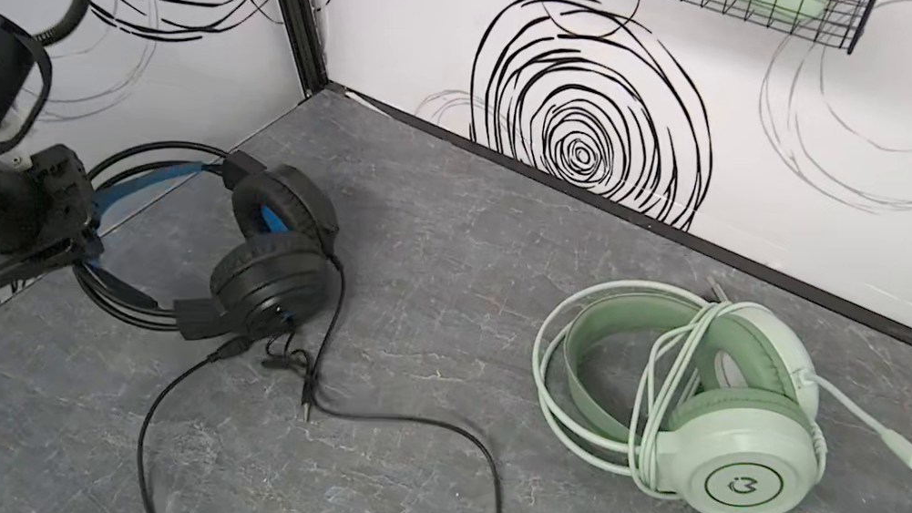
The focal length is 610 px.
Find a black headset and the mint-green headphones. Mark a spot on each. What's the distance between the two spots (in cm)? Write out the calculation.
Black headset: pixel (271, 284), depth ≈ 51.9 cm
Mint-green headphones: pixel (721, 439), depth ≈ 40.2 cm
Gap across the image ≈ 35.4 cm
Depth gap = 51.9 − 40.2 = 11.7 cm
Total distance = √(gap across the image² + depth gap²) = √(35.4² + 11.7²) = 37.3 cm
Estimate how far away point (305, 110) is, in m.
0.82
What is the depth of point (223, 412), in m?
0.53
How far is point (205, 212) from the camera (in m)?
0.69
